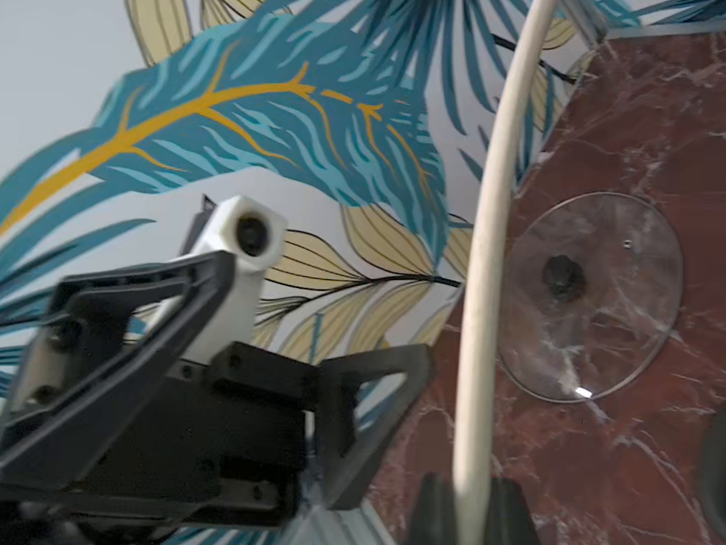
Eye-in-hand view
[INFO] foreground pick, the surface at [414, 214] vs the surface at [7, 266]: The surface at [7, 266].
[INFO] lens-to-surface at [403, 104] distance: 0.649m.
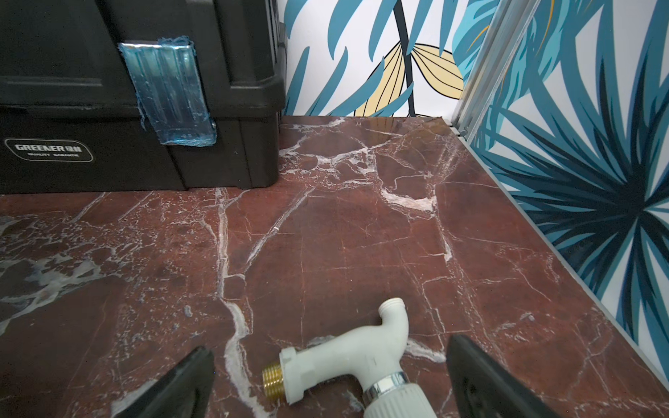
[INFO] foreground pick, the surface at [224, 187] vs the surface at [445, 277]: The surface at [445, 277].
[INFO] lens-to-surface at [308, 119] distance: 0.393m.
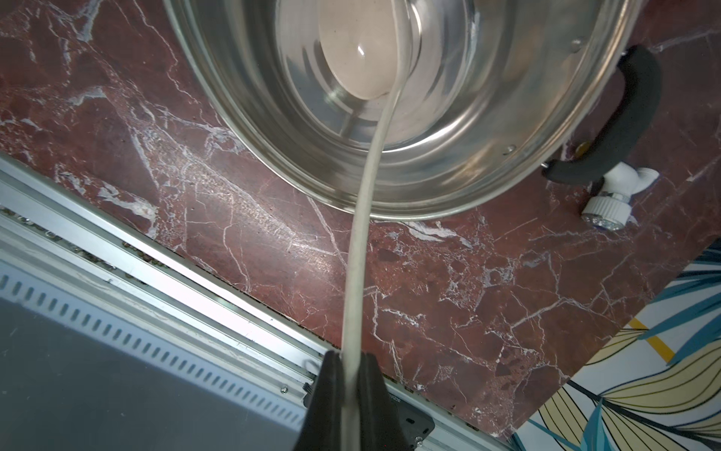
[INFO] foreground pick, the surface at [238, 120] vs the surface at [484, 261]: The surface at [238, 120].
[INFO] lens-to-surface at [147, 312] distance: 0.285m.
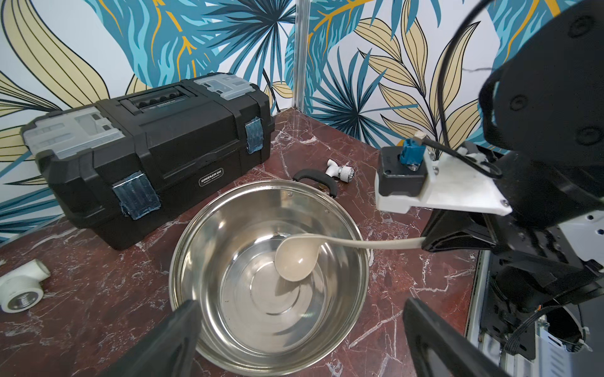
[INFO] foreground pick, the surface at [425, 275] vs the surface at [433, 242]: The surface at [433, 242].
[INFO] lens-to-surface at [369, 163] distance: 0.644m.
